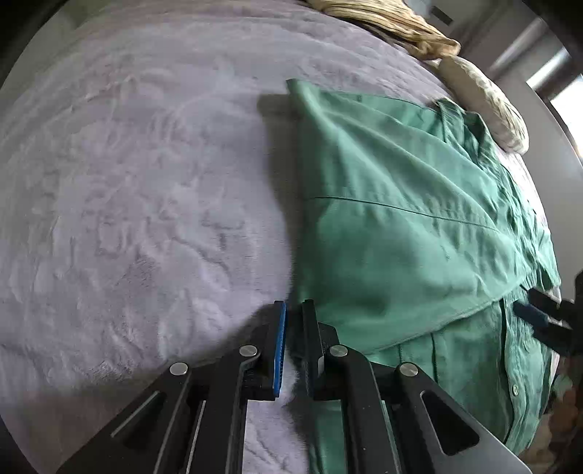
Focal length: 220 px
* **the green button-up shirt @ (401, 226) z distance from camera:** 14.0 centimeters.
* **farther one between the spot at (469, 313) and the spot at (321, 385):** The spot at (469, 313).
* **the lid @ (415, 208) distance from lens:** No lid visible.
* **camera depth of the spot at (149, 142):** 11.1 centimeters.
